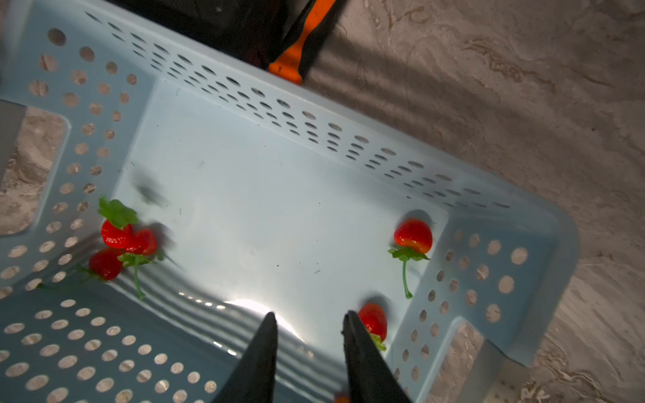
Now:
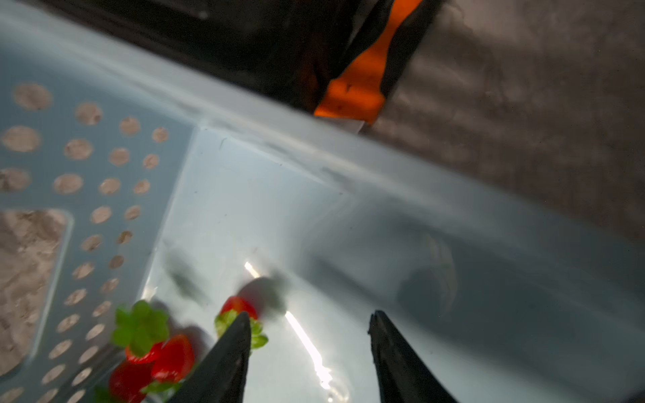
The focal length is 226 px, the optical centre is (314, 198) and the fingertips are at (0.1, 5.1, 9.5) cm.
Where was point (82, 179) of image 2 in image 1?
[79, 98]
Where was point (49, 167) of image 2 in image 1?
[60, 85]
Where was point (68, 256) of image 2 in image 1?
[65, 153]
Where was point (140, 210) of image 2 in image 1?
[115, 134]
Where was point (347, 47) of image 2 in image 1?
[280, 44]
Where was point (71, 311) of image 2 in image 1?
[63, 199]
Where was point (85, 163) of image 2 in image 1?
[82, 87]
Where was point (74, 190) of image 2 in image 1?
[73, 104]
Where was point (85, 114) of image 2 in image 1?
[85, 53]
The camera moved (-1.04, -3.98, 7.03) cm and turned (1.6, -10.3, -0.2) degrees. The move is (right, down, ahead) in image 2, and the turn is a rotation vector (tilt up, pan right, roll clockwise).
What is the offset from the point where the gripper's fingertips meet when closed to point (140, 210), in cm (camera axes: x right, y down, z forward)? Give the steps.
Same point in image 1: (115, 134)
Lens distortion: small, but non-square pixels can throw off triangulation
Depth ≈ 13.1 cm
Right of the camera = (x − centre x) × depth / focal length = (140 − 314) × 13.1 / 226 = -10.1 cm
Down from the camera = (y − centre y) × depth / focal length = (210 − 198) × 13.1 / 226 = 0.7 cm
From the fingertips = (right, down, depth) − fingertips = (-10.1, 0.7, 13.1) − (0.1, 5.1, 9.5) = (-10.2, -4.4, 3.6) cm
Is that point where the fingertips would close? no
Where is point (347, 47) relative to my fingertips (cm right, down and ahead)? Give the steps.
Same point in image 1: (280, 44)
Lens distortion: small
With the camera's turn undone = (280, 44) rotated by (-1.6, 10.3, 0.2) degrees = (322, 55)
Disparity in x = 322 − 347 = -25 px
Pixels from centre = 322 − 314 = 8 px
Depth = (focal length × move right − pixels from centre × move ahead) / disparity = (226 × (-1.04) − 8 × 7.03) / (-25) = (-235.04 − 56.24) / (-25) = -291.28 / (-25) = 11.7 cm
Right of the camera ≈ 1.7 cm
Down from the camera ≈ -7.3 cm
From the fingertips = (right, down, depth) − fingertips = (1.7, -7.3, 11.7) − (0.1, 5.1, 9.5) = (1.6, -12.4, 2.2) cm
Is that point where the fingertips would close? no
